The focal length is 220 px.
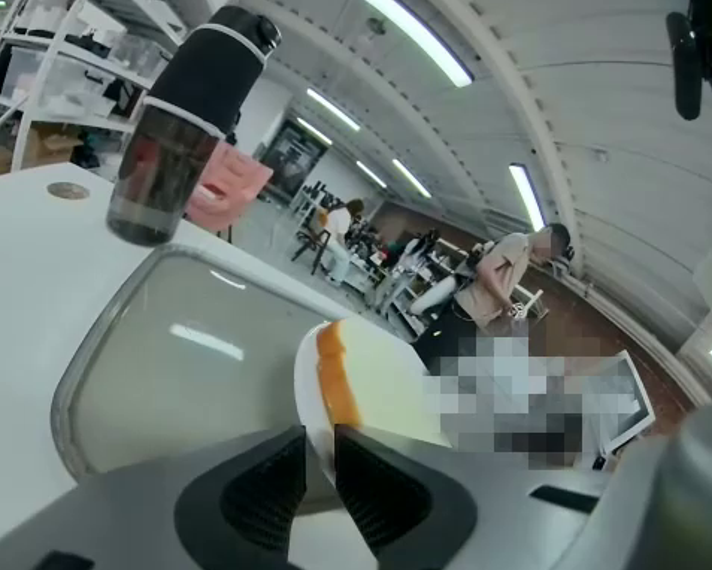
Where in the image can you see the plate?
[309, 384]

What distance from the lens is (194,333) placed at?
0.148 metres

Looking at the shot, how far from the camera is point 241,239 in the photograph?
242.3 cm

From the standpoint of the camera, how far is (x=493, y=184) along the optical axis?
339.6 centimetres

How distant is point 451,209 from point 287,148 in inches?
169.94

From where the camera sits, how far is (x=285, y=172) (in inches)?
215.38

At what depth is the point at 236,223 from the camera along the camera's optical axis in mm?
2784

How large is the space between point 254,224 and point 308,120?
3.921m

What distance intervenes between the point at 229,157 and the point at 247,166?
0.198m

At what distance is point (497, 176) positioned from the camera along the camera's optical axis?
10.265 ft

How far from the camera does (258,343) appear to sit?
0.640ft

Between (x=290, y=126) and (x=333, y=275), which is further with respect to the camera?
(x=290, y=126)

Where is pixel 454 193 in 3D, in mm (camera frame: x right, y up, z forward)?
(2078, 1928, 4562)

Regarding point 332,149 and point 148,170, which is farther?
point 332,149

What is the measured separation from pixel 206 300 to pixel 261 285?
10.0 cm

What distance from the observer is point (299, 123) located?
5.183m

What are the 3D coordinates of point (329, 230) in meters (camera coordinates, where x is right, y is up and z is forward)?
(-0.345, 0.729, 2.977)

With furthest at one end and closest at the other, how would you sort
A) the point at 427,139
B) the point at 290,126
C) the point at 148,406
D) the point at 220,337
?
1. the point at 290,126
2. the point at 427,139
3. the point at 220,337
4. the point at 148,406

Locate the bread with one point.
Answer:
(391, 405)
